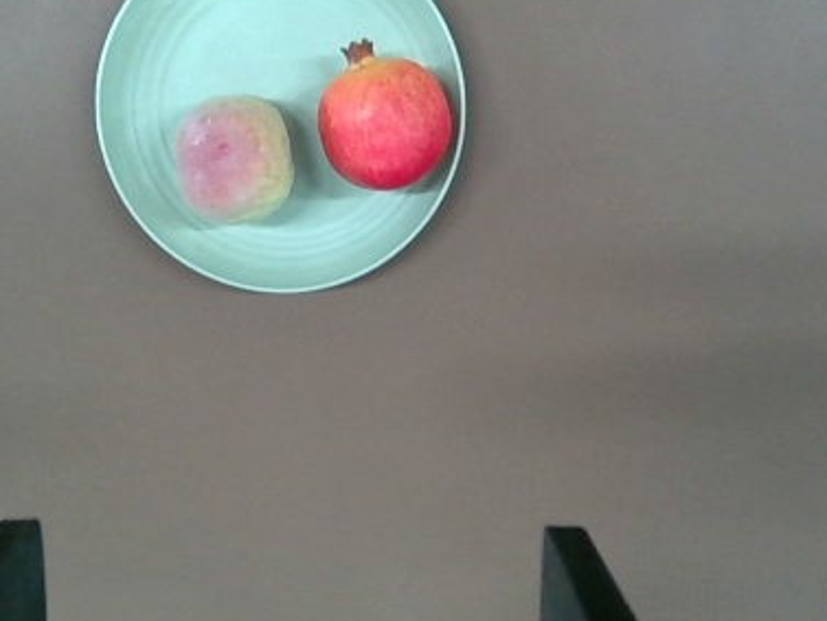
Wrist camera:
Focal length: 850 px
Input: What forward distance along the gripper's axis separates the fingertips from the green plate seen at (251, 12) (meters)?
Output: 0.383
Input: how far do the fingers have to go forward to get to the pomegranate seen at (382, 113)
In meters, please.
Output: 0.315
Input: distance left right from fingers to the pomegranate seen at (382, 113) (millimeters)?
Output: right: 28
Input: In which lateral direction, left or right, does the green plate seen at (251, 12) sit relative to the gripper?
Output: left
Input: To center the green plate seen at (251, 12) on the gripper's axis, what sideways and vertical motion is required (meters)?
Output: left: 0.051, then up: 0.155
